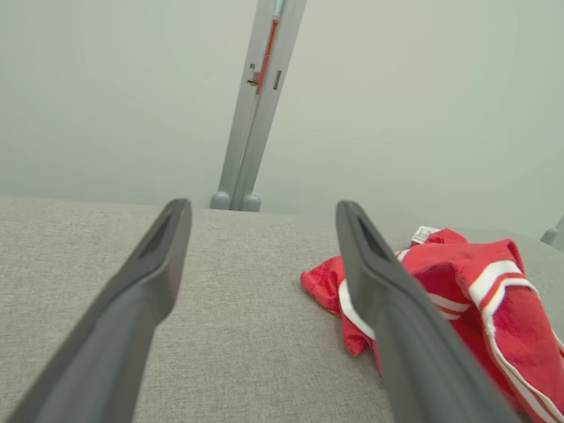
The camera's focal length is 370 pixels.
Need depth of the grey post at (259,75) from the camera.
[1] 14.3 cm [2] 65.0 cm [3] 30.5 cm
[2] 65.0 cm
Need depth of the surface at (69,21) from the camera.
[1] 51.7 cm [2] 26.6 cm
[1] 51.7 cm
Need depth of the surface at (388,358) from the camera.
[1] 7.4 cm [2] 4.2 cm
[1] 7.4 cm
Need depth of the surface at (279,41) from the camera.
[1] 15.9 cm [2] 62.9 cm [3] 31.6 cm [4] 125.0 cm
[2] 62.9 cm
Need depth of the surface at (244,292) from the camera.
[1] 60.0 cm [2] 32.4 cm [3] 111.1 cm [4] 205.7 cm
[2] 32.4 cm
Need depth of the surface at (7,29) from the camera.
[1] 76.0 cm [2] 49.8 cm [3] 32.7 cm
[2] 49.8 cm
